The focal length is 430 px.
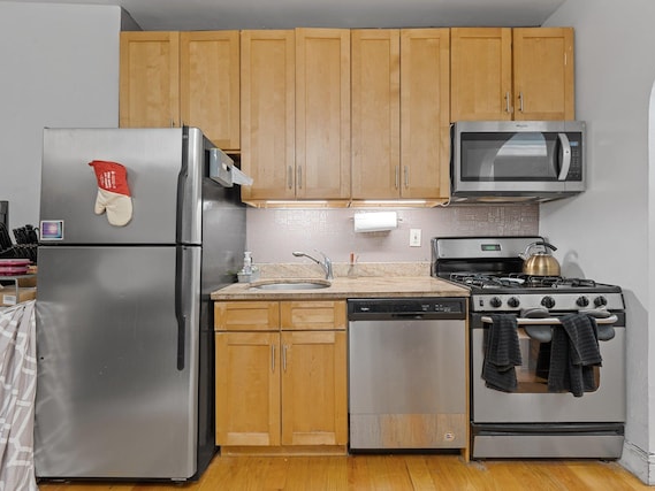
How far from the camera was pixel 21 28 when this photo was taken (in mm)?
2599

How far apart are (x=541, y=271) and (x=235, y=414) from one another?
1.90 meters

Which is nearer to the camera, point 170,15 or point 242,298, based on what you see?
point 242,298

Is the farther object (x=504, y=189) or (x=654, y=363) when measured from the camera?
(x=504, y=189)

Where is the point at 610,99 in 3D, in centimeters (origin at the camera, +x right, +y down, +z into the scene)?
(150, -78, 225)

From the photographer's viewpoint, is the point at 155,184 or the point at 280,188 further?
the point at 280,188

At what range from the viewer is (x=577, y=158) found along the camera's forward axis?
2.45 metres

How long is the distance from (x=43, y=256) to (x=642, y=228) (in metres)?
2.81

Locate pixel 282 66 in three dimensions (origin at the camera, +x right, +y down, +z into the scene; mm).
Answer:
(-269, -1079, 2554)

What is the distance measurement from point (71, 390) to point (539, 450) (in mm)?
2296

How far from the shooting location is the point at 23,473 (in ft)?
6.11

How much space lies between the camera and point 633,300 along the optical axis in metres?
2.08

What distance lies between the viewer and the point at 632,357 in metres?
2.10

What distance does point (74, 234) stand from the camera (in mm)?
1962

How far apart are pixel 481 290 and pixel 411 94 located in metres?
1.23

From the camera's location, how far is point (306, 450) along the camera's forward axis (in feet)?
7.38

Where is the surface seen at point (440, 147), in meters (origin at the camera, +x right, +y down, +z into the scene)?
(0.68, -0.59, 2.55)

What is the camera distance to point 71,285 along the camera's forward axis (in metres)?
1.96

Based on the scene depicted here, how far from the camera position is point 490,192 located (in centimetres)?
251

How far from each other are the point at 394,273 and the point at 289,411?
1.17 m

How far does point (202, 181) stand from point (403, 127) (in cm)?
124
